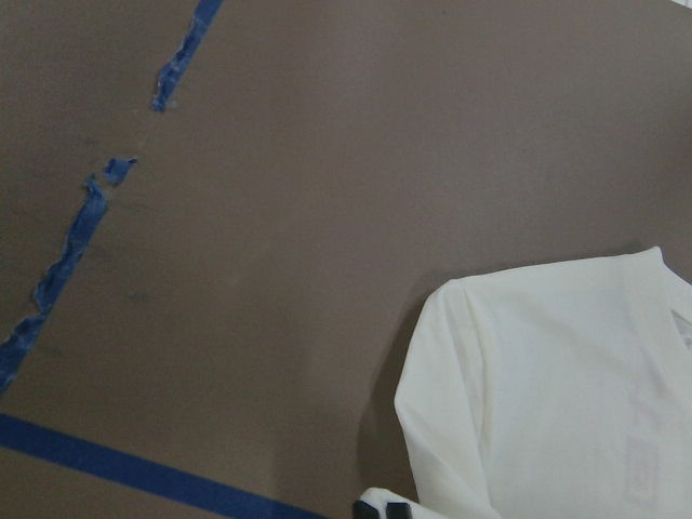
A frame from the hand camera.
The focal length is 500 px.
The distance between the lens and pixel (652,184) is 31.0 cm.
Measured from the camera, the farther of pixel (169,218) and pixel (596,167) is pixel (596,167).
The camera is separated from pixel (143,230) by 21.5 cm.
